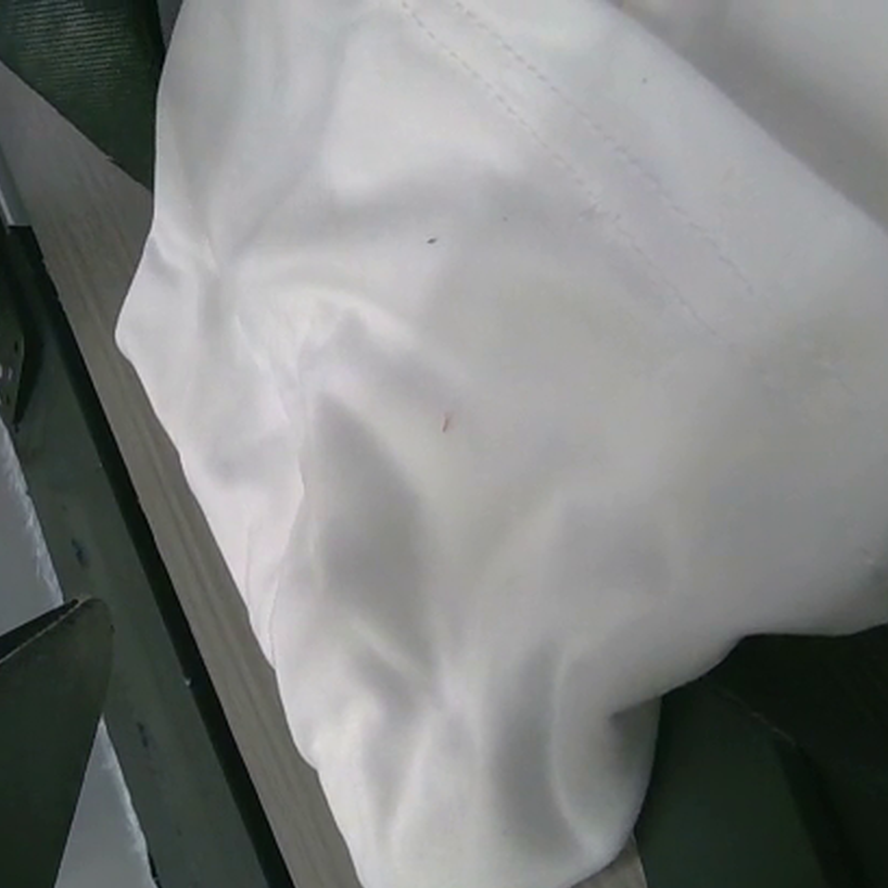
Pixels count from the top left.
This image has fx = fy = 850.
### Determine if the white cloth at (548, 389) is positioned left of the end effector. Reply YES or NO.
NO.

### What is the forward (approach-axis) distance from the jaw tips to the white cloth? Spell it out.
One centimetre.

